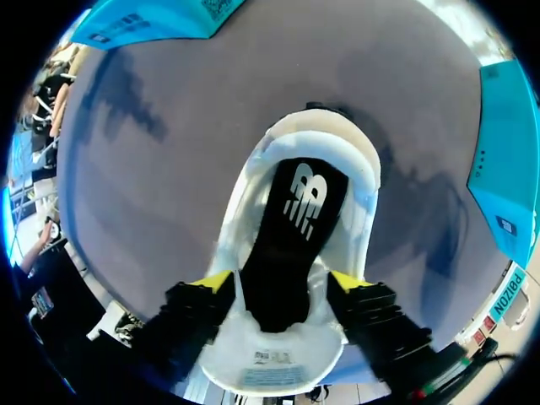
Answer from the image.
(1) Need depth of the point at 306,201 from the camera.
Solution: ~13.3 centimeters
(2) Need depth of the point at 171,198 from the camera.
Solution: ~19.0 centimeters
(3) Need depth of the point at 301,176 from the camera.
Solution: ~13.0 centimeters
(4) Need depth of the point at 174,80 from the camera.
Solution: ~14.7 centimeters
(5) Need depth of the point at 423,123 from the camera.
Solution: ~14.5 centimeters
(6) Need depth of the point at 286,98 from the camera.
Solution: ~15.3 centimeters
